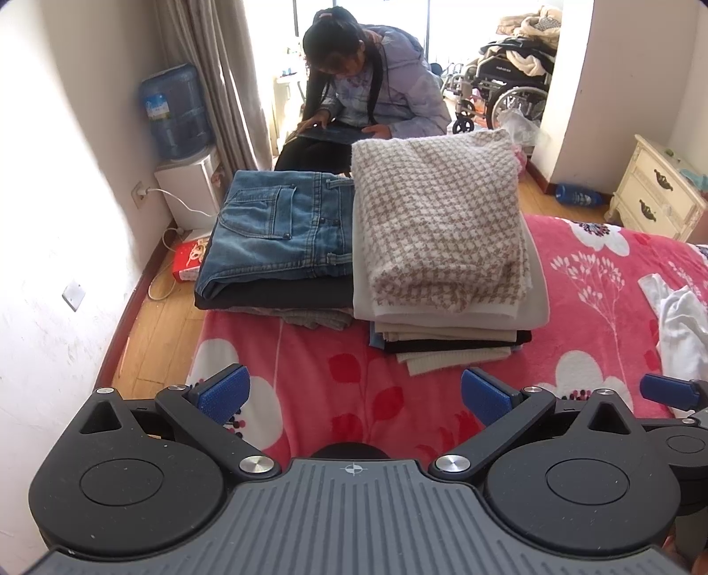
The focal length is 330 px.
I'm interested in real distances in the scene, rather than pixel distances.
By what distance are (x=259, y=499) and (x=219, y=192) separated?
1.45 metres

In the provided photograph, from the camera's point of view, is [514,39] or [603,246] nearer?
[603,246]

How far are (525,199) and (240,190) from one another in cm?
150.5

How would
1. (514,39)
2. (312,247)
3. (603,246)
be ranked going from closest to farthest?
(312,247) < (603,246) < (514,39)

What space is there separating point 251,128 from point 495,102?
1395 millimetres

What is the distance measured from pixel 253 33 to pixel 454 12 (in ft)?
6.91

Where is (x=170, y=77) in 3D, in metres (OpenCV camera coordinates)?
(-0.686, -0.777, 0.887)

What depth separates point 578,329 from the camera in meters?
0.47

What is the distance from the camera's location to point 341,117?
1065 mm

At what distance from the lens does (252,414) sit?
0.39m

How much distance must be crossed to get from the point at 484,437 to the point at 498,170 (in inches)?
15.56

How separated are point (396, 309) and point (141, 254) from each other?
1.18 metres

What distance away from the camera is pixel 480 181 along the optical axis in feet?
1.25

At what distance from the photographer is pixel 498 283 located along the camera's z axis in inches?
14.47

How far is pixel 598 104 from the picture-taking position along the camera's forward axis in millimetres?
1088

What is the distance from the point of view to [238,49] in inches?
39.33

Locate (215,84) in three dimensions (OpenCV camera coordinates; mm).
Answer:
(-548, -789, 1019)

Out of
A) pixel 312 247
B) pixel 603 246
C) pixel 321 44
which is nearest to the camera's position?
pixel 312 247

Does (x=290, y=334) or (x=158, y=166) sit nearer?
(x=290, y=334)

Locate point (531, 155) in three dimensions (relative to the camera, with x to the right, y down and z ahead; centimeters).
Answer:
(101.4, -77.8, 162.7)

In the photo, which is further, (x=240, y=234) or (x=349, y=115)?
(x=349, y=115)

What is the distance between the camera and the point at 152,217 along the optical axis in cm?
117.3

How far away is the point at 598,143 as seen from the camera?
1248mm
